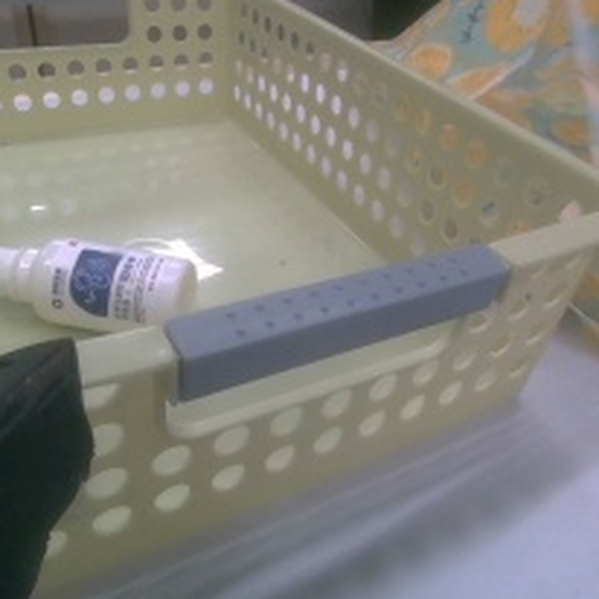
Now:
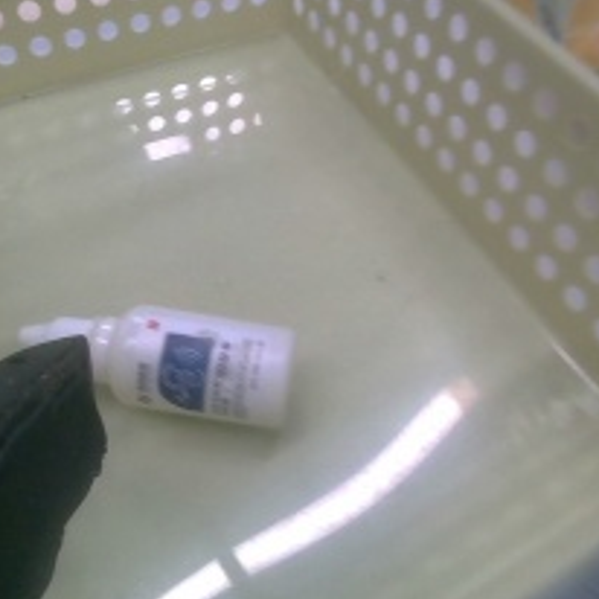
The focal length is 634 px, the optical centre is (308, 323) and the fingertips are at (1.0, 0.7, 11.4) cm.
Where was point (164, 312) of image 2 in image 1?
[84, 241]
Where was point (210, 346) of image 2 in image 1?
[118, 259]
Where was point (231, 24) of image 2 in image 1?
[182, 106]
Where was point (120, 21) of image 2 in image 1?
[90, 91]
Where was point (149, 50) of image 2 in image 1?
[112, 119]
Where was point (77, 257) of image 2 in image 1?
[23, 240]
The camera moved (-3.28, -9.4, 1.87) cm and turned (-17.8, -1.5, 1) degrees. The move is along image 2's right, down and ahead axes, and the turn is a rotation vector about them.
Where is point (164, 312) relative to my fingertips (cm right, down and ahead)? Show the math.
In image 1: (84, 241)
Lens distortion: small
With the camera's turn undone = (84, 241) rotated by (17.8, 1.5, -1) degrees = (79, 31)
Parallax in y = 31 - 312 = -281 px
Pixels from centre = 31 - 323 = -292 px
Depth = (focal length × move down - pixels from centre × move ahead) / parallax = (634 × (-9.4) - (-292) × 1.87) / (-281) = (-5959.6 - (-546.04)) / (-281) = -5413.56 / (-281) = 19.3 cm
Right of the camera = (x - centre x) × depth / focal length = (164 - 308) × 19.3 / 634 = -4.4 cm
Down from the camera = (y - centre y) × depth / focal length = (312 - 323) × 19.3 / 634 = -0.3 cm
Offset = (right, down, depth) - fingertips = (-4.4, -0.3, 19.3) - (1.0, 0.7, 11.4) = (-5.4, -1.0, 7.9) cm
Is that point where the fingertips would close? no
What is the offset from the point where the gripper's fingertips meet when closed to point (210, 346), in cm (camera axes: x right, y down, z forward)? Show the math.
In image 1: (118, 259)
Lens distortion: small
With the camera's turn undone = (118, 259) rotated by (17.8, 1.5, -1) degrees = (118, 52)
Parallax in y = 52 - 346 = -294 px
Pixels from centre = 52 - 323 = -271 px
Depth = (focal length × move down - pixels from centre × move ahead) / parallax = (634 × (-9.4) - (-271) × 1.87) / (-294) = (-5959.6 - (-506.77)) / (-294) = -5452.83 / (-294) = 18.5 cm
Right of the camera = (x - centre x) × depth / focal length = (210 - 308) × 18.5 / 634 = -2.9 cm
Down from the camera = (y - centre y) × depth / focal length = (346 - 323) × 18.5 / 634 = 0.7 cm
Offset = (right, down, depth) - fingertips = (-2.9, 0.7, 18.5) - (1.0, 0.7, 11.4) = (-3.9, 0.0, 7.1) cm
Is that point where the fingertips would close? no
